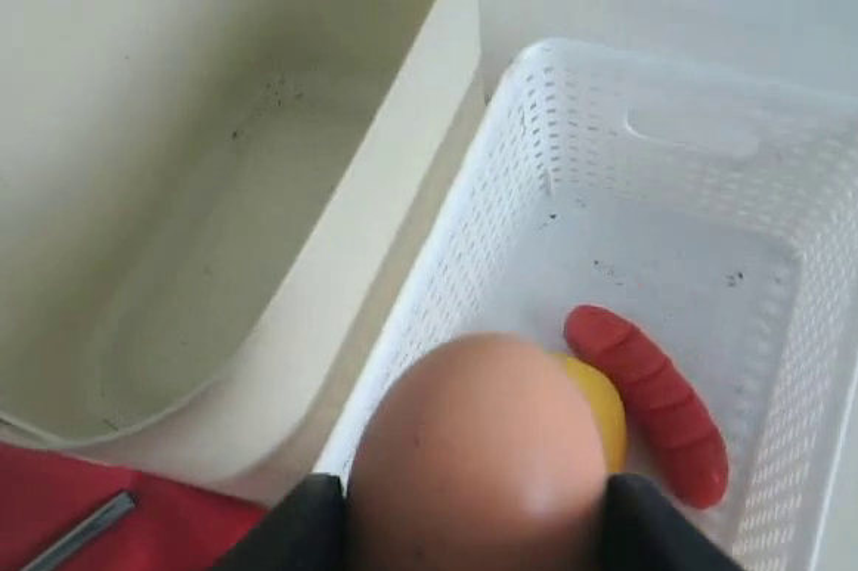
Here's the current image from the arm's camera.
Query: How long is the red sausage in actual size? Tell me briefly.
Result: 0.093 meters end to end.
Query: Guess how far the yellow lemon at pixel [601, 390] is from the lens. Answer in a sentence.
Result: Its depth is about 0.276 meters.
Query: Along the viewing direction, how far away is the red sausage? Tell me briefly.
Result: Looks like 0.284 meters.
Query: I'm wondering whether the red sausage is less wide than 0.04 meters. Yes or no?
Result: Yes.
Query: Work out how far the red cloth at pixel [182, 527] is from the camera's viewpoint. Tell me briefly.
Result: Close to 0.316 meters.
